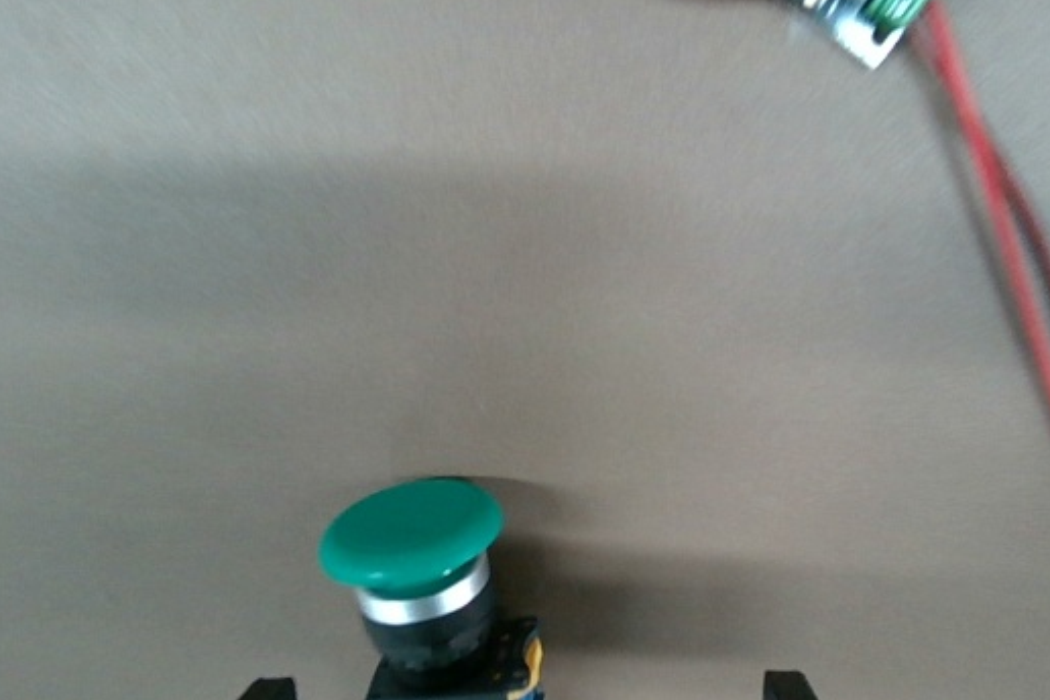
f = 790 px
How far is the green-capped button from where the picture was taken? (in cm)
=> 16.5
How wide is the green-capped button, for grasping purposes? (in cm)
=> 3.8
